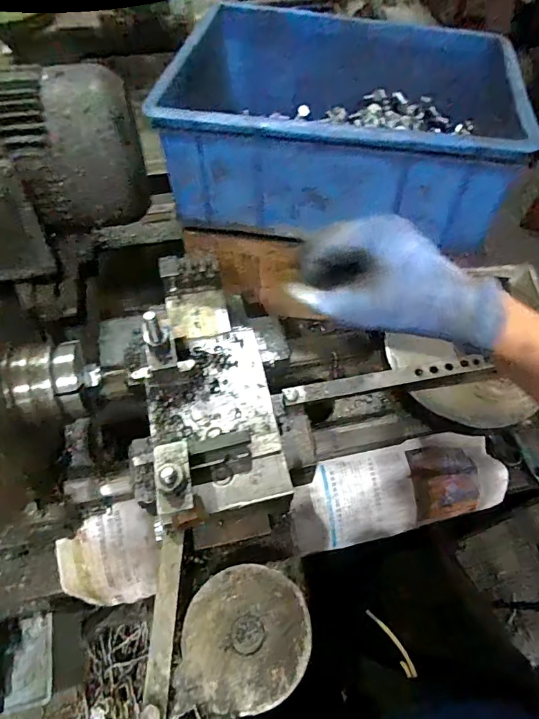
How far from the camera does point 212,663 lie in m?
0.33

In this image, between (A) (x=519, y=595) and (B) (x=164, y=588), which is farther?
(A) (x=519, y=595)

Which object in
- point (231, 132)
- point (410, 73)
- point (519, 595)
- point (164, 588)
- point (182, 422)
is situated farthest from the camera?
point (519, 595)

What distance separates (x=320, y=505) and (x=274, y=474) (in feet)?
0.58

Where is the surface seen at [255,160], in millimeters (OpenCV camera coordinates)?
(-15, -217, 499)

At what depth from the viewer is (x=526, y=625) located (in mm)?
1113

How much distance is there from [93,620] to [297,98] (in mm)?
1178

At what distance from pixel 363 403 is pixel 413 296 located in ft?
0.87

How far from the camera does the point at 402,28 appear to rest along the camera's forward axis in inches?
24.07

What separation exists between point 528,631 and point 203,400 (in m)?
1.20

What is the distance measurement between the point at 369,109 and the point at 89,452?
606 mm

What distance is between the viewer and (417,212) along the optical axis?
51.7 cm

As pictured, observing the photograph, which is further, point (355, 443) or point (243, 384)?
point (355, 443)

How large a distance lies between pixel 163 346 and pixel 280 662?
271 mm

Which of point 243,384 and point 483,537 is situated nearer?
point 243,384

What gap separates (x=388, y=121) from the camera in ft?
2.06

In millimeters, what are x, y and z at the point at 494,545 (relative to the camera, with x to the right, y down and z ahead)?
(607, 503, 1168)

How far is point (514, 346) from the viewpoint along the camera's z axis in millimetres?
277

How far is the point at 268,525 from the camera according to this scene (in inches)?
15.52

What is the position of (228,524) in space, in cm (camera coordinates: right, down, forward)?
(-3.6, 14.7, 39.2)

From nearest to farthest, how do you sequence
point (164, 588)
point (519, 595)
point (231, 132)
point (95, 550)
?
1. point (164, 588)
2. point (231, 132)
3. point (95, 550)
4. point (519, 595)

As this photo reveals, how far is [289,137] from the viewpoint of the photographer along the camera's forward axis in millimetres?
462

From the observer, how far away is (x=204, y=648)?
33.6cm
